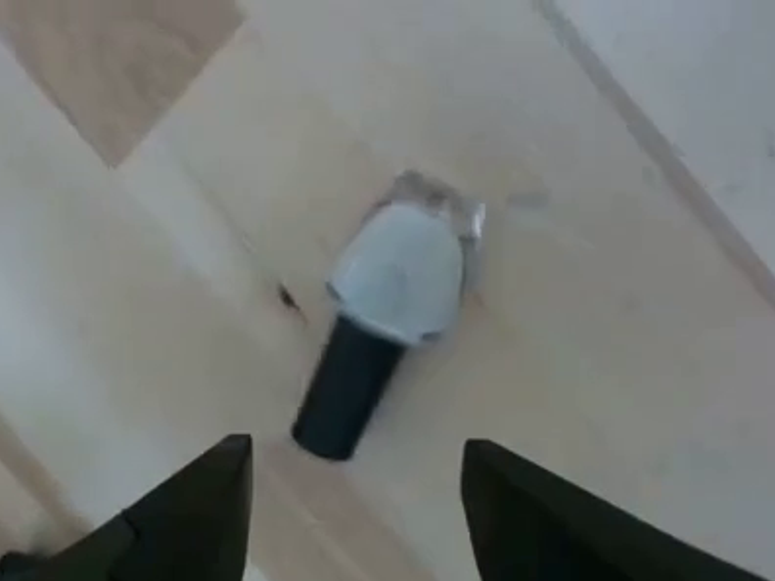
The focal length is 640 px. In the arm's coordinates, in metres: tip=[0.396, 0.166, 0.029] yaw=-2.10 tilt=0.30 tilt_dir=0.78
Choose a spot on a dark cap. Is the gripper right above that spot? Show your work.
Dark cap: at (349, 390)
Where the gripper would land: (384, 407)
Error right in the picture ≈ -0.007 m
Error up in the picture ≈ 0.004 m
Picture right, in the arm's axes = (cos(yaw), sin(yaw)) = (cos(-2.10), sin(-2.10)) = (-0.505, -0.863)
Picture up, in the arm's axes = (-sin(yaw), cos(yaw)) = (0.863, -0.505)
Move = error right * picture right + error up * picture up = -0.007 * (-0.505, -0.863) + 0.004 * (0.863, -0.505) = (0.007, 0.004) m
Target = tip + move = (0.396, 0.166) + (0.007, 0.004) = (0.403, 0.170) m
Length of the move = sqrt(0.007^2 + 0.004^2) = 0.008 m
Lined up (within 0.02 m)? 0.008 < 0.02, so yes
